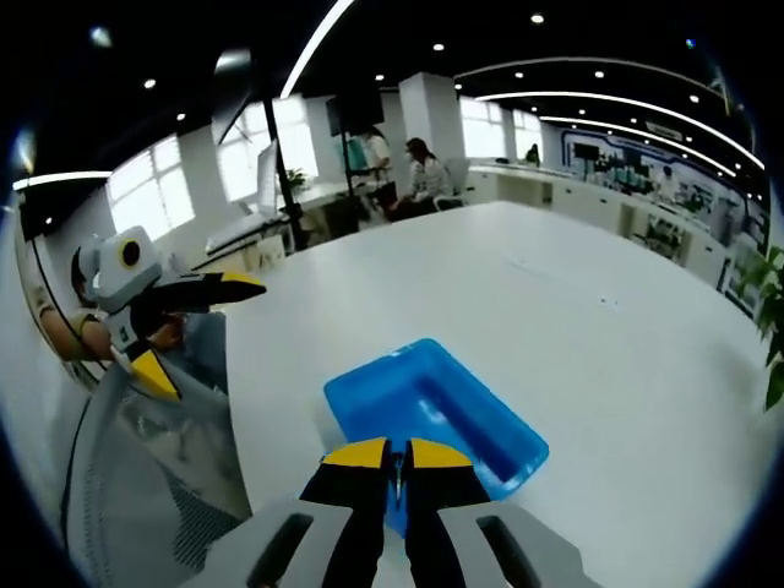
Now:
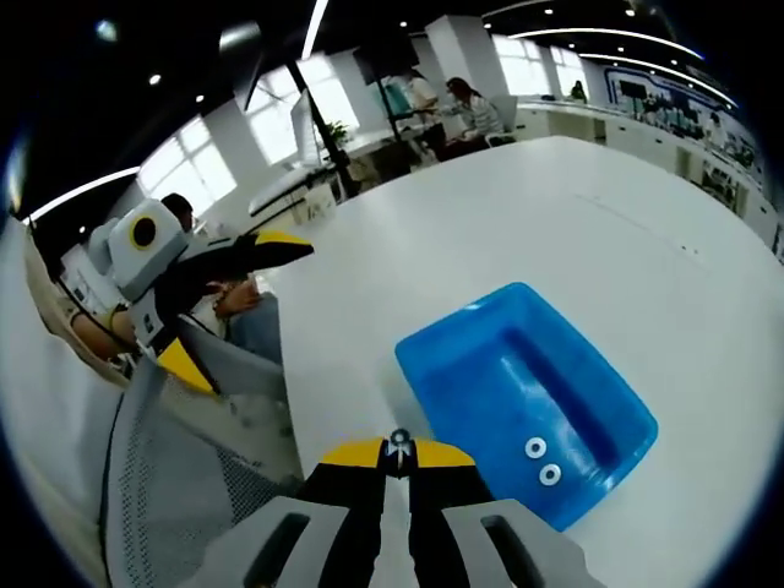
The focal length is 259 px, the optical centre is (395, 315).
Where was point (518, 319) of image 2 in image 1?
[428, 369]
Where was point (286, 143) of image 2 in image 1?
[247, 182]
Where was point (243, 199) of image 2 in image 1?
[199, 232]
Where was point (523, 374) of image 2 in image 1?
[434, 412]
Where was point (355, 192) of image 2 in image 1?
[304, 245]
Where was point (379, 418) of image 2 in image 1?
[311, 447]
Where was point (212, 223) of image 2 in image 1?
[166, 251]
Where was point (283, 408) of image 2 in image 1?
[225, 438]
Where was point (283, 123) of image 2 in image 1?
[248, 160]
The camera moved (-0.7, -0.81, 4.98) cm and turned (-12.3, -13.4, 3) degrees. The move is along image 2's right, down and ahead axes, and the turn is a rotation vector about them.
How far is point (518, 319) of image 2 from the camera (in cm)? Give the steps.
In image 1: (428, 369)
Lens distortion: too large to triangulate
Depth ≈ 20.8 cm
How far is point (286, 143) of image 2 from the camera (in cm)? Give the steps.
In image 1: (247, 182)
Lens distortion: too large to triangulate
Depth ≈ 294.5 cm
